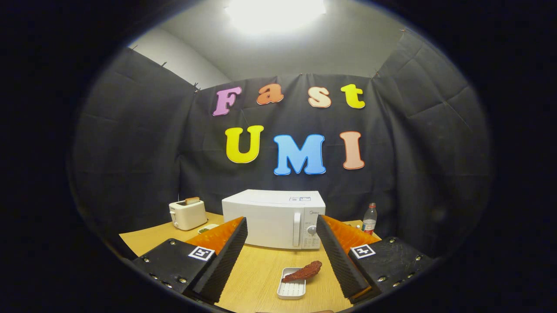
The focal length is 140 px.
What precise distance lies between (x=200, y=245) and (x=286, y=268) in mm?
423

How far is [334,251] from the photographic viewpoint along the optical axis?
0.278 ft

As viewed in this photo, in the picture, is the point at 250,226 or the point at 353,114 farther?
the point at 353,114

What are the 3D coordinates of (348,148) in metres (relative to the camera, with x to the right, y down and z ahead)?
(0.448, -0.108, 0.901)

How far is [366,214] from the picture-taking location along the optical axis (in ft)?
1.568

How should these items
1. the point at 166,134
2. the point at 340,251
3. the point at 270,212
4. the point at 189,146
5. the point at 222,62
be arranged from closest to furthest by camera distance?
the point at 340,251 → the point at 270,212 → the point at 166,134 → the point at 189,146 → the point at 222,62

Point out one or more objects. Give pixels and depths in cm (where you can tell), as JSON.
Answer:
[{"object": "wooden table", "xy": [256, 269]}, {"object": "plastic bottle", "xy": [370, 218], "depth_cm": 45.2}, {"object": "white toaster", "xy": [188, 214], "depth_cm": 57.1}, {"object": "small dish", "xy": [207, 228]}, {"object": "white microwave", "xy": [275, 218], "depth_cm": 47.1}, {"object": "small white ridged tray", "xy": [291, 287]}]

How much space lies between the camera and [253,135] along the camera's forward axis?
987 millimetres

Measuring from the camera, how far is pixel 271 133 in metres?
0.974

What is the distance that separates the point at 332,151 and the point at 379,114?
55.1 cm

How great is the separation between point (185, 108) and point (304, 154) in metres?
1.186

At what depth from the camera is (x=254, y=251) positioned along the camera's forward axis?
455 mm

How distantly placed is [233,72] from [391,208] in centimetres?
315.1

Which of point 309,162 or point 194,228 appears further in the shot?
point 309,162

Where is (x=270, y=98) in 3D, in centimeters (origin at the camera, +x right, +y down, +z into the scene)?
(-9.9, -59.0, 103.4)

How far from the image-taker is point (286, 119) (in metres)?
0.978

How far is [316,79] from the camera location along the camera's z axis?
1037mm

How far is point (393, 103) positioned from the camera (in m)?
0.753
